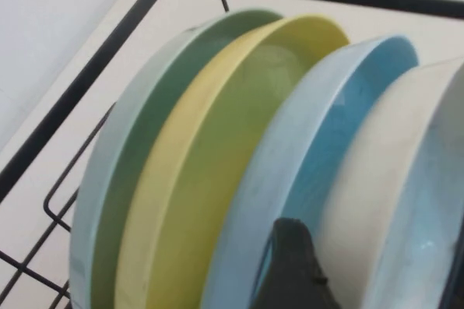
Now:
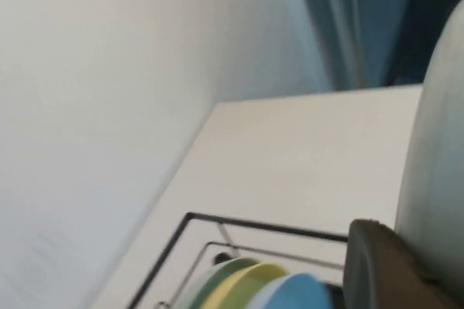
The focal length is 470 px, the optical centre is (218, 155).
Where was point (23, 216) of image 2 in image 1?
out of view
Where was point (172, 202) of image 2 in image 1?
[126, 6]
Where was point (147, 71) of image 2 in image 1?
out of view
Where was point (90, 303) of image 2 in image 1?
out of view
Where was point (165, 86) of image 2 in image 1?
out of view
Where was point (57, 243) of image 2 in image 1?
out of view
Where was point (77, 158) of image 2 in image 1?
out of view
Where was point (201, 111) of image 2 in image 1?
out of view
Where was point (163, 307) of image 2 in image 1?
[99, 138]
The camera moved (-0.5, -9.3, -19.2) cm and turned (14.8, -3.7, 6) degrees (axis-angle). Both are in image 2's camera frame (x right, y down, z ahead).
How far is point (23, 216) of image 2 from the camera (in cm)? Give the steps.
In image 1: out of view, so can't triangulate
Depth by eye ≈ 58.1 cm
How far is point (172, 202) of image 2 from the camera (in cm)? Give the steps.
In image 1: (126, 6)
Lens distortion: small
With the camera's turn undone = (126, 6) rotated by (-14.8, 3.7, -6) degrees = (152, 141)
Shift in y = 141 - 202 = -61 px
Pixels from centre = 141 - 155 = -14 px
Depth = (focal length × move down - pixels from centre × move ahead) / shift = (470 × (-9.3) - (-14) × (-19.2)) / (-61) = (-4371 - 268.8) / (-61) = -4639.8 / (-61) = 76.1 cm
